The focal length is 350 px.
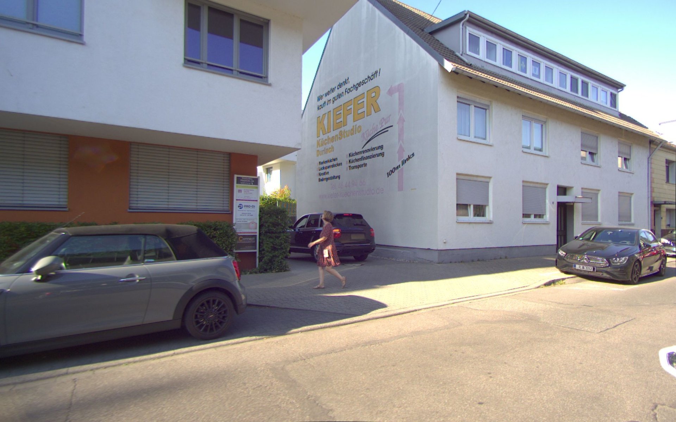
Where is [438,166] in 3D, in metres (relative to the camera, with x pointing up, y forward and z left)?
(1.50, 11.50, -3.26)

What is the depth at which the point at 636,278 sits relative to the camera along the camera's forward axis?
9.21m

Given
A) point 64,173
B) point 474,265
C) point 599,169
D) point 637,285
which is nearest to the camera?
point 64,173

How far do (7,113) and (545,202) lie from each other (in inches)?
687

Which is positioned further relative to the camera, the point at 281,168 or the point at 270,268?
the point at 281,168

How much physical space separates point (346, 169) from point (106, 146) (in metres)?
9.94

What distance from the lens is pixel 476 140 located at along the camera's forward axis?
12523 millimetres

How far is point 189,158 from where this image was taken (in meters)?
8.91

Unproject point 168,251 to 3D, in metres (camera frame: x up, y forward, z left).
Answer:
(-0.46, 4.35, 2.16)

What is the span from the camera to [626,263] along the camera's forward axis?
29.6 feet

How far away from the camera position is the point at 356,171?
1540 centimetres

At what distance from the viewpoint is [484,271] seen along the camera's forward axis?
9.50 m

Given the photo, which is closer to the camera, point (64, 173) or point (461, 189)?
point (64, 173)

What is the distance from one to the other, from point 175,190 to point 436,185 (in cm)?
780

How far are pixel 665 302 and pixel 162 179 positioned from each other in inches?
425

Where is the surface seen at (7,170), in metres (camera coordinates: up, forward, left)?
(0.85, 7.09, 6.82)

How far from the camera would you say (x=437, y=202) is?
37.6 feet

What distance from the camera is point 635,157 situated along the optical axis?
19.9 metres

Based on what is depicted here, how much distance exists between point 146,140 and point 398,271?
22.9 feet

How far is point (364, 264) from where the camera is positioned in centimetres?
982

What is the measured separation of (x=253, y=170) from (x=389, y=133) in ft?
20.2

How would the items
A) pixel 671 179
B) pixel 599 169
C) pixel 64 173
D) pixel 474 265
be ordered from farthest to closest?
pixel 671 179, pixel 599 169, pixel 474 265, pixel 64 173
